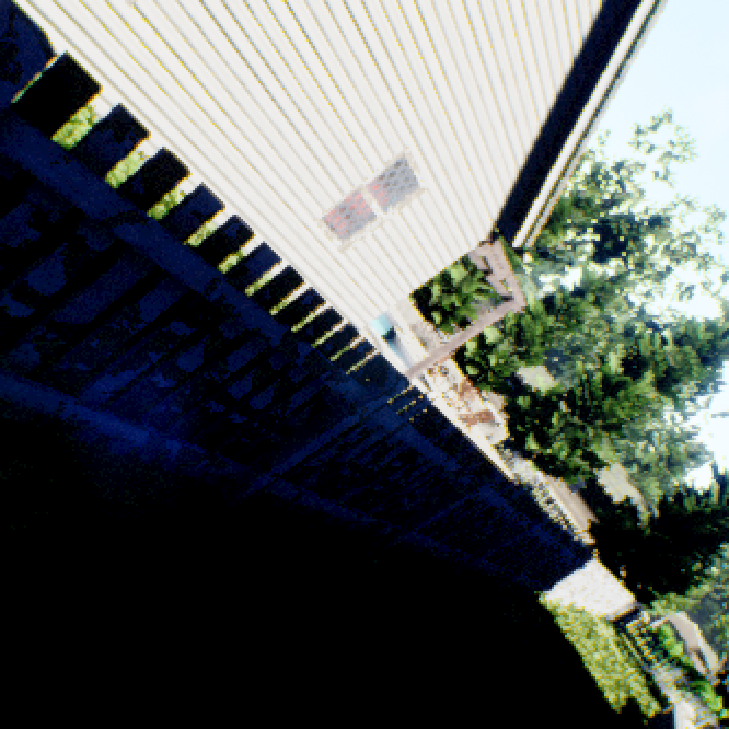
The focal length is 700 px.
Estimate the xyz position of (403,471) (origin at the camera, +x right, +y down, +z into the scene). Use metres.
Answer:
(0.27, 0.81, 5.26)

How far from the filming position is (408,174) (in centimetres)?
1069

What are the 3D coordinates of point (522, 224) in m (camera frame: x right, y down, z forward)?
(2.47, -2.21, 11.87)

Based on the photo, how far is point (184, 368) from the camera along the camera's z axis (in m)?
2.97

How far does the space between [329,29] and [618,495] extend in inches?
2137

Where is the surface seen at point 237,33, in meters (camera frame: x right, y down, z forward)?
(-1.32, -3.34, 7.20)

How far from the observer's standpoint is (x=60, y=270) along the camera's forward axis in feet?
7.28

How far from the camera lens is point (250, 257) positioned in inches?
104

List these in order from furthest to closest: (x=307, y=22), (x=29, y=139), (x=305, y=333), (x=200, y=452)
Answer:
(x=307, y=22) → (x=200, y=452) → (x=305, y=333) → (x=29, y=139)

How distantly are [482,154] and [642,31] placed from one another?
7.71 ft

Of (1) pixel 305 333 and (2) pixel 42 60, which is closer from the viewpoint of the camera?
(2) pixel 42 60

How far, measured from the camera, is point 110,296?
2.42 meters

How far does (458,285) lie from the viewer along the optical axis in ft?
137

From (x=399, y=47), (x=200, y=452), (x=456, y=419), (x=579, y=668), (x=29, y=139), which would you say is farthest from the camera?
(x=456, y=419)

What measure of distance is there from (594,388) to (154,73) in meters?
34.1

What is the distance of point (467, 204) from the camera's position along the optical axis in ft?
37.4

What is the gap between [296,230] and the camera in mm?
9885

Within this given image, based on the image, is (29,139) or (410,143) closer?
(29,139)

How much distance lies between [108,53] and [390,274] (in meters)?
6.14

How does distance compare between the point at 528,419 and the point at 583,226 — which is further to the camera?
the point at 583,226

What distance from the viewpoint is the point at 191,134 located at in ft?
25.6

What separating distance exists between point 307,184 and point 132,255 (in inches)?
286

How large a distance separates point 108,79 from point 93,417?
5213 mm
